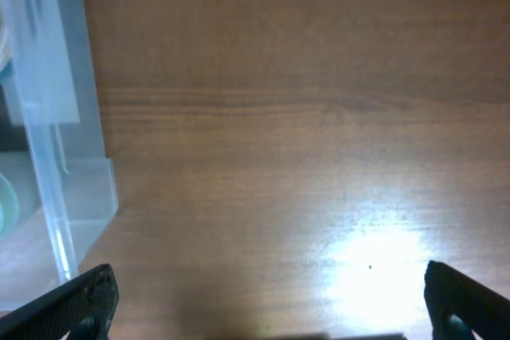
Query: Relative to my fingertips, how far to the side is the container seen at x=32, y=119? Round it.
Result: 6 inches left
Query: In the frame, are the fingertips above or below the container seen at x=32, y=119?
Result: below
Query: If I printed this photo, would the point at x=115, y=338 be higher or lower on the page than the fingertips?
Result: lower
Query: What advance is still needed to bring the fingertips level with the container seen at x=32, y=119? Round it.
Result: 5 inches
